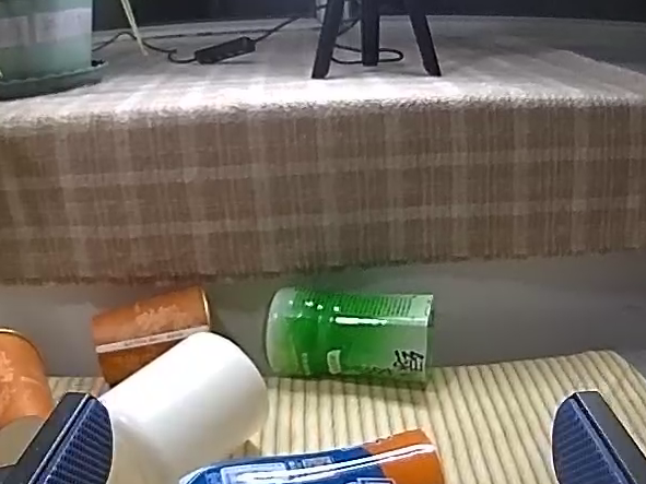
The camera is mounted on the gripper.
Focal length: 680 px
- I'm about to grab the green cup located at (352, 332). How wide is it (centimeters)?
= 6.1
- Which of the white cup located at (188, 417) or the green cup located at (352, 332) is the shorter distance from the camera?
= white cup
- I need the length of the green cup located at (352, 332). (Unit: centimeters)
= 11.1
